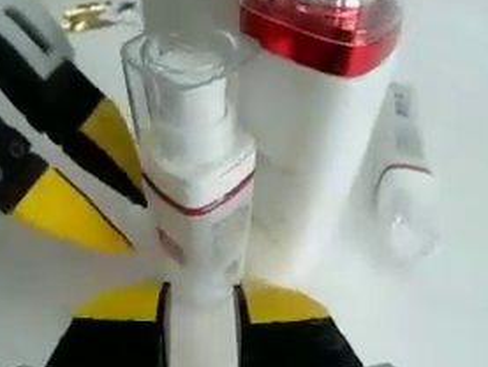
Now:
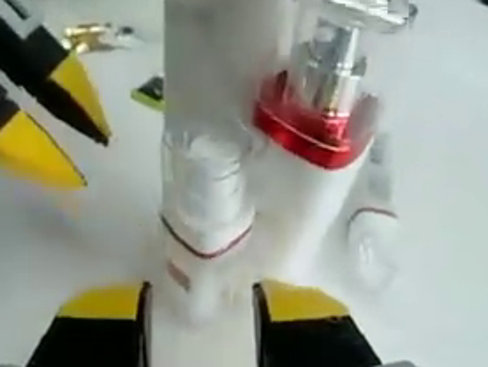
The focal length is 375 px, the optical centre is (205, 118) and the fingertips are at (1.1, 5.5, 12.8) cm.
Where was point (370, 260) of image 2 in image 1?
[403, 227]
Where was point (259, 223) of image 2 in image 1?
[266, 174]
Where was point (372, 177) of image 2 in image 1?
[400, 130]
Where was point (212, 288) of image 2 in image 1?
[213, 261]
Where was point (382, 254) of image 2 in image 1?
[418, 219]
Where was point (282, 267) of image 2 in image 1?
[300, 235]
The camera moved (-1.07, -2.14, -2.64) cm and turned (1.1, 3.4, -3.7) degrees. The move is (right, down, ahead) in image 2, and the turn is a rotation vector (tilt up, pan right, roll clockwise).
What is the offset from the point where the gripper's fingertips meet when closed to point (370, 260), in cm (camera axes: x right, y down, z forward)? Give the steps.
Same point in image 1: (403, 227)
Lens distortion: too large to triangulate
Estimated depth ≈ 19.8 cm
Right of the camera ≈ 9.9 cm
Down from the camera ≈ 8.5 cm
Offset = (right, down, depth) - fingertips = (9.9, 8.5, 19.8) - (1.1, 5.5, 12.8) = (8.8, 3.0, 7.0) cm
Is that point where the fingertips would close? no
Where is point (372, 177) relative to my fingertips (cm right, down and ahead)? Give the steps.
Same point in image 1: (400, 130)
Lens distortion: too large to triangulate
Estimated depth ≈ 23.2 cm
Right of the camera ≈ 11.2 cm
Down from the camera ≈ 3.9 cm
Offset = (right, down, depth) - fingertips = (11.2, 3.9, 23.2) - (1.1, 5.5, 12.8) = (10.1, -1.6, 10.4) cm
Is that point where the fingertips would close? no
